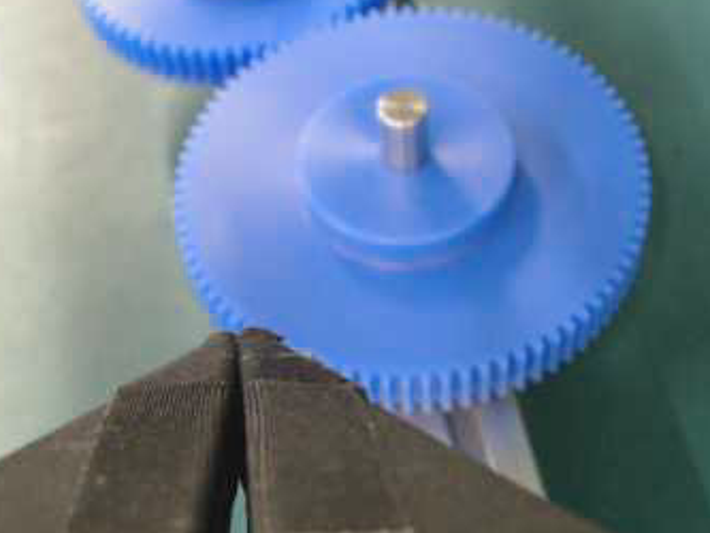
camera to the spot at pixel 118,350 distance pls
I need it in mm. A rough figure will do.
Its depth is about 395 mm.
How much distance lies between the spot at pixel 118,350 and the larger blue gear at 414,207, point to point, in mm? A rough figure will do.
It's about 108 mm.
Give an estimate of the distance between the spot at pixel 75,237 and the spot at pixel 293,52. I need it in mm. A rough figure will do.
Looks like 93 mm.
Compare the depth of the larger blue gear at 414,207 and the spot at pixel 75,237; which is closer to the camera?
Looks like the larger blue gear at 414,207.
What depth would a depth sensor at the camera report for the spot at pixel 465,367, in mm? A rough figure will do.
About 325 mm from the camera.
Depth-wise, which is further back, the spot at pixel 499,139 or the spot at pixel 45,154?
I'd go with the spot at pixel 45,154.
From this vantage point, how far off is the spot at pixel 293,52, in mm? A rough figure will do.
About 379 mm from the camera.
How far is the spot at pixel 301,103 from me, looking through this camera, in mm? A rough figure will do.
370 mm.
